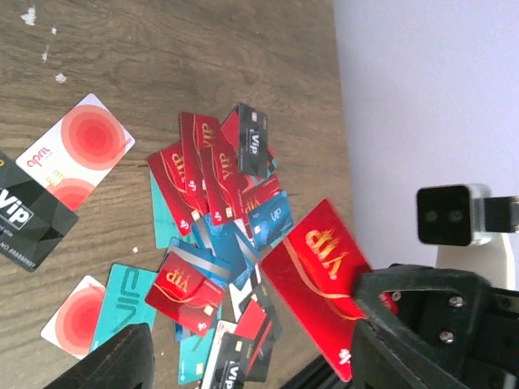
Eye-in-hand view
(1) If the image were rotated by four quarter turns, would the red circle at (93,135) sit on the right or left?
Solution: Left.
(2) Suppose a toss meant for the red circle hit the black credit card at (4,206) instead. Did it go wide to the left or right of the target, as seen by the camera?
Solution: Left.
(3) If the red VIP card at (183,294) were picked up and set down right beside the black credit card at (4,206), would it have moved mostly away from the camera or toward the camera?
Solution: Toward the camera.
(4) If the image were flipped horizontally, which would be further left, the red VIP card at (183,294) or the black credit card at (4,206)?
Solution: The red VIP card.
(5) Rotate this image 180 degrees: would the red VIP card at (183,294) then appear lower than the red circle?
Solution: No.
